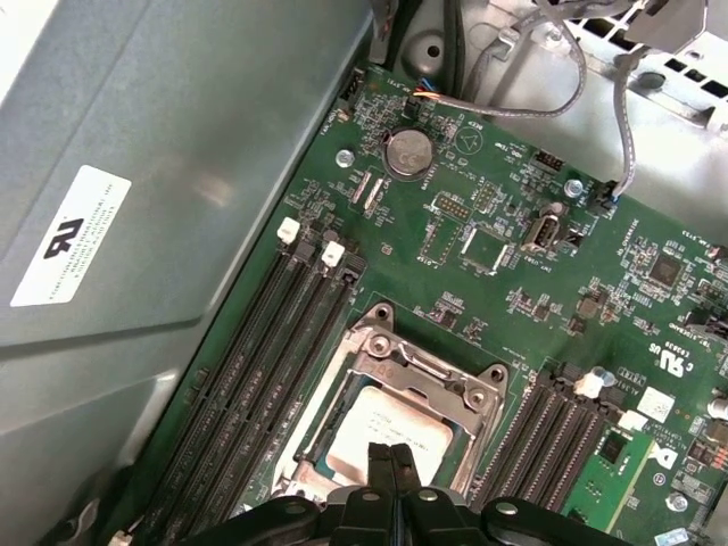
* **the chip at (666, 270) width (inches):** 0.5
